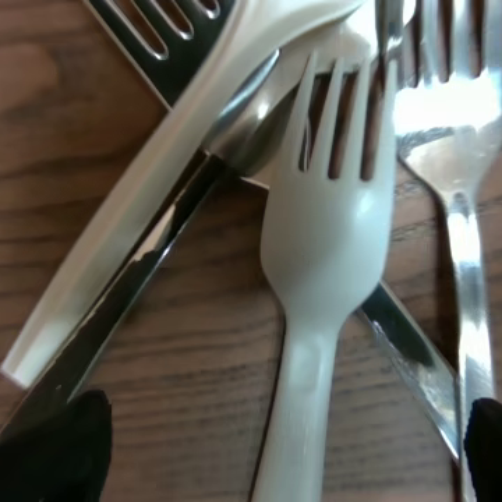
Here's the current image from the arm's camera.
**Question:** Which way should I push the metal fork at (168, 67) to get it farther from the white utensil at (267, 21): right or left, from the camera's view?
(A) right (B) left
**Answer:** B

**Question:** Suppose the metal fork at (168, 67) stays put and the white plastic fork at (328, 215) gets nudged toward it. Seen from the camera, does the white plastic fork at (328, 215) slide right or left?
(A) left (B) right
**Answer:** A

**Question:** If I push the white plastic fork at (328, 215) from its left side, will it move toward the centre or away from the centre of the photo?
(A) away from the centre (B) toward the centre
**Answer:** A

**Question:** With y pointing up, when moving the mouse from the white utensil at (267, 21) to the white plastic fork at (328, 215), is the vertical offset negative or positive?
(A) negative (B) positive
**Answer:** A

